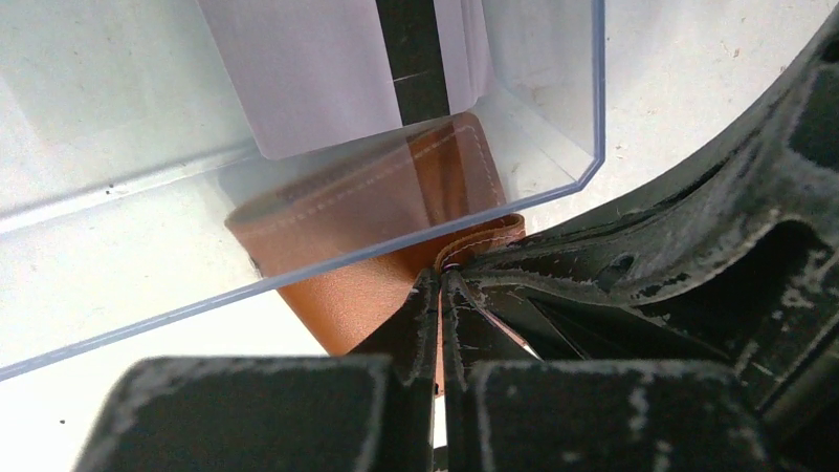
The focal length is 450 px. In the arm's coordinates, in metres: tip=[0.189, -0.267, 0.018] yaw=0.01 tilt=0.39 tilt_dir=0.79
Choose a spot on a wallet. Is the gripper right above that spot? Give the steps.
Wallet: at (423, 183)
Going straight down, the gripper lands at: (435, 266)
Offset right in the picture ≈ -0.002 m
Offset up in the picture ≈ 0.032 m
Picture right, in the arm's axes = (cos(yaw), sin(yaw)) = (cos(0.01), sin(0.01)) = (1.000, 0.010)
Picture up, in the arm's axes = (-sin(yaw), cos(yaw)) = (-0.010, 1.000)
Move = offset right · picture right + offset up · picture up = -0.002 · (1.000, 0.010) + 0.032 · (-0.010, 1.000) = (-0.002, 0.032) m
Target = tip + move = (0.189, -0.267) + (-0.002, 0.032) = (0.187, -0.235) m
Distance to move = √((-0.002)² + 0.032²) = 0.032 m
Lined up (within 0.02 m)? 0.032 ≥ 0.02, so no
